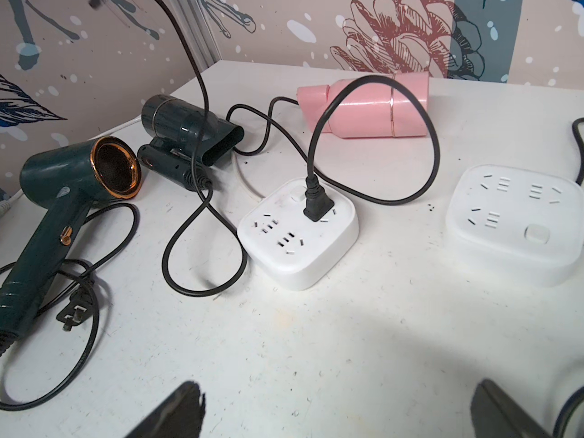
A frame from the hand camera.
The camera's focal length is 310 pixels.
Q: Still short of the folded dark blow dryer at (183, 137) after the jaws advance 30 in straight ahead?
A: no
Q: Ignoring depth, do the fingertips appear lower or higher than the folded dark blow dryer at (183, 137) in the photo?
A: In the photo, the fingertips appear lower than the folded dark blow dryer at (183, 137).
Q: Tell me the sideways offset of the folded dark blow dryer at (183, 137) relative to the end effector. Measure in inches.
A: About 8 in left, I think.
